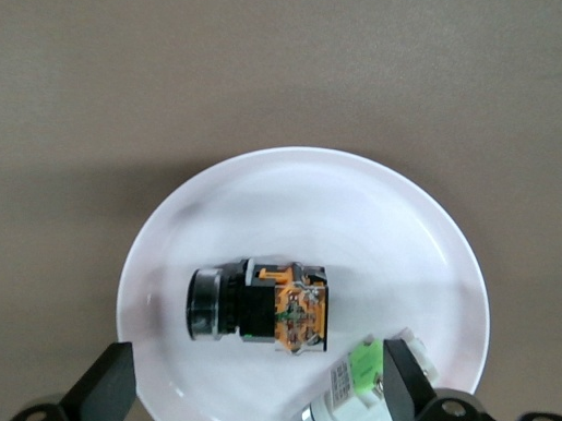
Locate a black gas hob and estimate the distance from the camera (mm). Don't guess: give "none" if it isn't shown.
none
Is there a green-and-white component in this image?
Yes
